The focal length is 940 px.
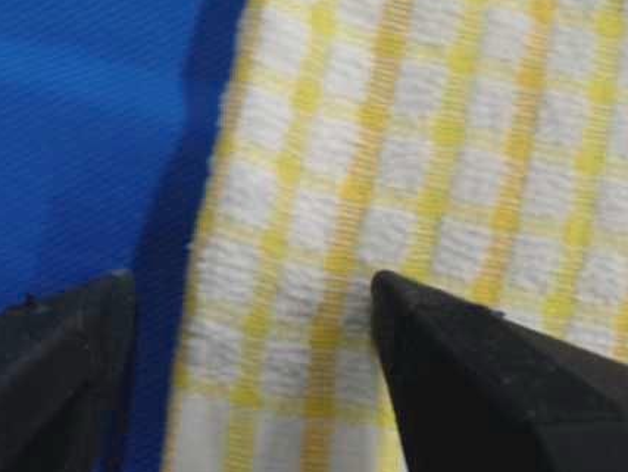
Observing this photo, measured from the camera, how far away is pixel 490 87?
173mm

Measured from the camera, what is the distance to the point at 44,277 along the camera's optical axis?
0.158 m

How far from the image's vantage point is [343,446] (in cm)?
16.0

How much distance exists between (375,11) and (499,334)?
74mm

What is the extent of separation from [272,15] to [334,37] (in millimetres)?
12

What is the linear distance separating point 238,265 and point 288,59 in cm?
3.7

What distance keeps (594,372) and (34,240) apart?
97 mm

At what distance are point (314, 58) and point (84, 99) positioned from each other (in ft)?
0.134

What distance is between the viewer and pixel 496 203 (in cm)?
17.1

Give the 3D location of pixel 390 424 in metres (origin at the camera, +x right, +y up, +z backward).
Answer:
(0.013, -0.033, -0.163)

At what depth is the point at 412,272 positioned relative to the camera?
6.56 inches

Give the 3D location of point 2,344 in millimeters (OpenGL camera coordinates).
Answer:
(-37, -13, -107)

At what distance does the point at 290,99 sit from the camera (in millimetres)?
163

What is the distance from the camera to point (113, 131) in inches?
6.42

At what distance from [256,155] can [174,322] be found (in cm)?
3.2

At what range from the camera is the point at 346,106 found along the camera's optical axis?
167mm

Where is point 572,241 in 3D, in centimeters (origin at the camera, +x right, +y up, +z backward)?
(4.6, -0.1, -17.3)

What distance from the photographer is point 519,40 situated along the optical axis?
17.5 centimetres
